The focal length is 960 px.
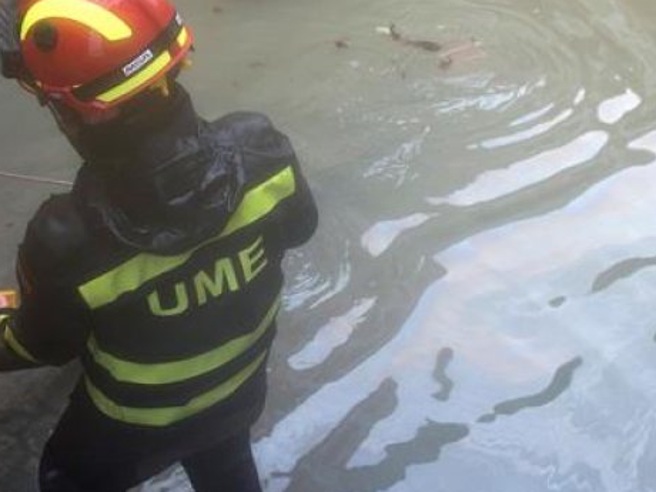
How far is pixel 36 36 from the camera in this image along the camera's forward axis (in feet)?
6.52

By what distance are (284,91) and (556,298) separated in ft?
7.11

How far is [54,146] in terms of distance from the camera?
5.19 meters

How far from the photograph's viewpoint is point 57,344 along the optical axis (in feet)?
7.44

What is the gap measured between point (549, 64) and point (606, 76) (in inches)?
13.5

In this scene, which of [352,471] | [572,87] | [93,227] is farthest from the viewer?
[572,87]

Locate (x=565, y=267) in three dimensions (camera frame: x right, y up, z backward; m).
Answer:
(1.09, -0.10, -4.51)

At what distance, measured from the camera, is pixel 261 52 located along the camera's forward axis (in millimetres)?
6048

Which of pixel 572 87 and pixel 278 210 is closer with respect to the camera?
pixel 278 210

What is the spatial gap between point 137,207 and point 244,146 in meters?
0.34

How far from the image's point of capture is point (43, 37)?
1.98 metres

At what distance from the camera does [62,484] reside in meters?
2.54

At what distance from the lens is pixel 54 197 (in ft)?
6.97

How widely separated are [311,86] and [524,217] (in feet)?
5.37

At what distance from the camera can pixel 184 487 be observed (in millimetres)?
3462

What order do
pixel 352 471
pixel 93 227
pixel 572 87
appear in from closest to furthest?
pixel 93 227
pixel 352 471
pixel 572 87

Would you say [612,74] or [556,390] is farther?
[612,74]

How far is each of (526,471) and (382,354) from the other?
0.77 m

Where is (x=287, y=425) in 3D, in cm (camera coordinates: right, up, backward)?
(-16, -69, -373)

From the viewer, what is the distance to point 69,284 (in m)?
2.10

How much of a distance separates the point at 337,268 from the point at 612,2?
3.44 meters

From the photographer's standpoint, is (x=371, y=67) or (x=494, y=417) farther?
(x=371, y=67)

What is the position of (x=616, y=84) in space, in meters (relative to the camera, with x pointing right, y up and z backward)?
(1.72, 0.97, -5.82)
